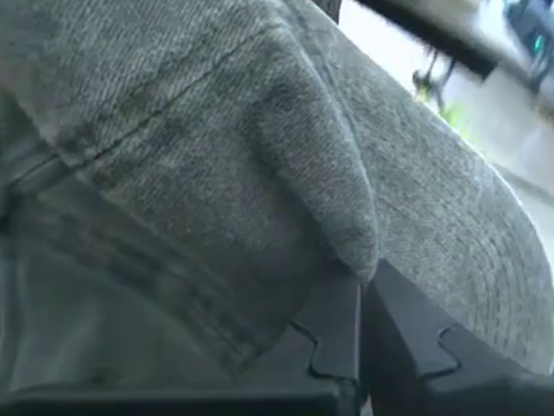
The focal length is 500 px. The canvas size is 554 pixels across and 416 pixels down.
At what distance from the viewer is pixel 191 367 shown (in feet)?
0.399

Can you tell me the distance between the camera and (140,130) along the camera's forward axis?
4.19 inches

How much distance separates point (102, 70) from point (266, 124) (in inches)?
1.41

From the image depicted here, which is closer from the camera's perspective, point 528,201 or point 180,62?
point 180,62

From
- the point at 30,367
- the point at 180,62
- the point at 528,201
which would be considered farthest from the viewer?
the point at 528,201

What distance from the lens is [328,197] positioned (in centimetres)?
10.3

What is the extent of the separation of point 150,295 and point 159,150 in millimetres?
37

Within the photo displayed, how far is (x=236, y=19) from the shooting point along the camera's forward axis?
10.4 cm

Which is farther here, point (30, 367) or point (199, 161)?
point (30, 367)

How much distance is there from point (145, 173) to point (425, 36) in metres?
0.714

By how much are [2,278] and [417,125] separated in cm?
11.2

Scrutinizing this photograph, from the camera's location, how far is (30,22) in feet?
0.342

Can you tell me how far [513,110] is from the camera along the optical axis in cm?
393.1

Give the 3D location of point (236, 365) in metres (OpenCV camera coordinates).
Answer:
(-0.009, 0.037, 0.120)

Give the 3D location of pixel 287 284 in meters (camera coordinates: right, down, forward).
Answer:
(0.002, 0.017, 0.114)

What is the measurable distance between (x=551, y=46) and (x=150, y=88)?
199.67 inches

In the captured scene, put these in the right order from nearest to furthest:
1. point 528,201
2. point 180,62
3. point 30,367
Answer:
point 180,62, point 30,367, point 528,201

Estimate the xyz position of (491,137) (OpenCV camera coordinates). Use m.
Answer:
(1.461, -0.477, 3.285)

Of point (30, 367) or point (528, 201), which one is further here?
point (528, 201)

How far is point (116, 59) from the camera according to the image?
0.105 meters

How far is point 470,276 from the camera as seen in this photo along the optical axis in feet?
0.414

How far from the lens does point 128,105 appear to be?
106 mm
